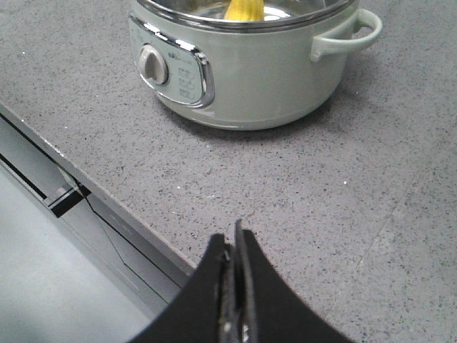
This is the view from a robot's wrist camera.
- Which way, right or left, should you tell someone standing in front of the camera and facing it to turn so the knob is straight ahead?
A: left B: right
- B: right
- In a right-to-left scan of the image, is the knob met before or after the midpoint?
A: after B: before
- A: after
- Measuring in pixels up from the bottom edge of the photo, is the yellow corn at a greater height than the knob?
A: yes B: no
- A: yes
